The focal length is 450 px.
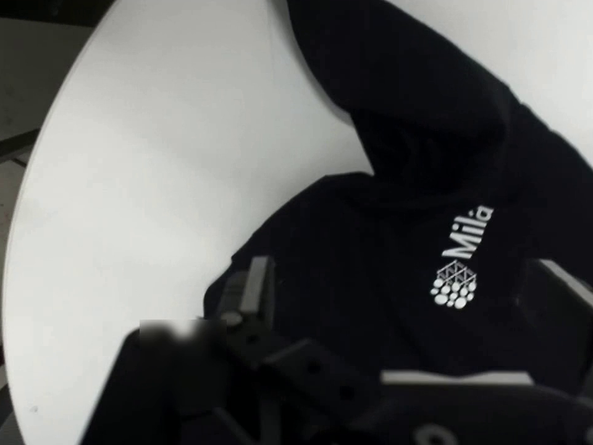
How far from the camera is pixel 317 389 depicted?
0.085 meters

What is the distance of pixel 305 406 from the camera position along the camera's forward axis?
88mm

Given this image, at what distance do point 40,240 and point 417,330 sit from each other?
266 mm

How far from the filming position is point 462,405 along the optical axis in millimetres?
87

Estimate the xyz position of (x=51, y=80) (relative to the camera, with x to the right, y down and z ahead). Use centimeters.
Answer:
(-50.3, -29.3, 95.3)

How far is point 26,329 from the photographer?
0.344 meters

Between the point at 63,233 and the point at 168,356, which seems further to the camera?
the point at 63,233

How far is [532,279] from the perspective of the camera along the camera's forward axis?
0.151 m

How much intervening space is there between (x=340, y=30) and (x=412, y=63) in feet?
0.152

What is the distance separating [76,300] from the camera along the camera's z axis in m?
0.337

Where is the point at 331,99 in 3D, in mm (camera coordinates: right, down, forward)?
(22, -77, 284)

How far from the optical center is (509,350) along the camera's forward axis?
0.303 metres

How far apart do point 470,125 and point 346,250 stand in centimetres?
11.3

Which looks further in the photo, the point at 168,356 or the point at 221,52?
the point at 221,52

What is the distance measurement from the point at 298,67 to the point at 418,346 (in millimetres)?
202

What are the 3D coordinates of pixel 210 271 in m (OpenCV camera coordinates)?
(-0.063, 0.036, 0.336)

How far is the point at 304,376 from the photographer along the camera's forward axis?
0.088 metres

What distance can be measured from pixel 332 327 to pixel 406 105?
0.158 meters

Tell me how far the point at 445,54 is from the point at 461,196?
87mm

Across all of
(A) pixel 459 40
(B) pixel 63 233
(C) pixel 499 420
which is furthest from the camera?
(B) pixel 63 233

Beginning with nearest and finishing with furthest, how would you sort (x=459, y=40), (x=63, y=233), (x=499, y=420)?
(x=499, y=420), (x=459, y=40), (x=63, y=233)

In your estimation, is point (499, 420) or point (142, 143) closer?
point (499, 420)

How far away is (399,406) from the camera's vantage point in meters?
0.078
